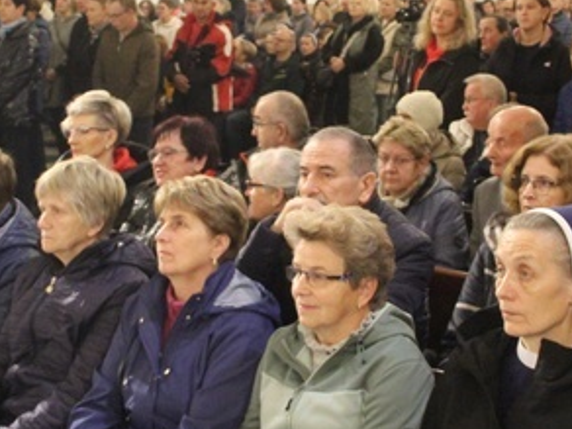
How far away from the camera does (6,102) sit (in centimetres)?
814

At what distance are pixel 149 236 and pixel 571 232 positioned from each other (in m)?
1.95

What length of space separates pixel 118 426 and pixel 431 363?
2.97 ft

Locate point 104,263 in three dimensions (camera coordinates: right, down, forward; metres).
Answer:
(-0.47, 0.13, 3.38)

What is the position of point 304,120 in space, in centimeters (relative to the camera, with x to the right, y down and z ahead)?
(7, -35, 480)

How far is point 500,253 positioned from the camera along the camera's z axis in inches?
97.1

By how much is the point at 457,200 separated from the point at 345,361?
1562 mm

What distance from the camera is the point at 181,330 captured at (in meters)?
3.06

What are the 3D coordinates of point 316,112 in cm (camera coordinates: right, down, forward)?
(24, -80, 1010)

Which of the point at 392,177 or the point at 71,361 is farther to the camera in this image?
the point at 392,177

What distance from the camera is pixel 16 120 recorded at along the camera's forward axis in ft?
26.9

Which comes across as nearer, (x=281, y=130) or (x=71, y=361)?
(x=71, y=361)

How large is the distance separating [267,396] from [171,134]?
1757 millimetres

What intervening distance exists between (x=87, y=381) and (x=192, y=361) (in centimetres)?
40

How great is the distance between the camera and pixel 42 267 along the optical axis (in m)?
3.47

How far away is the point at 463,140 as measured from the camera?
5.64 metres

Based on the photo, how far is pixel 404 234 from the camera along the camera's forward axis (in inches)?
139

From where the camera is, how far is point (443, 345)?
3459mm

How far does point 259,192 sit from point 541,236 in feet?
5.45

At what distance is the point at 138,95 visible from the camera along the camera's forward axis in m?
8.68
